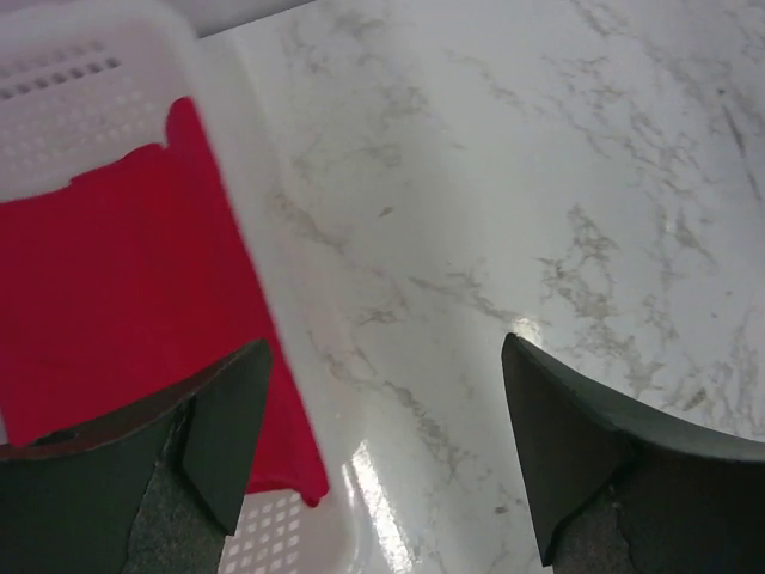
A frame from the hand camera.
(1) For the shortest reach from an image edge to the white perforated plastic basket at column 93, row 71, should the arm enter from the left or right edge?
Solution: Left.
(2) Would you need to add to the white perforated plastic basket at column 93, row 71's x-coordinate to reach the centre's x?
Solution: Yes.
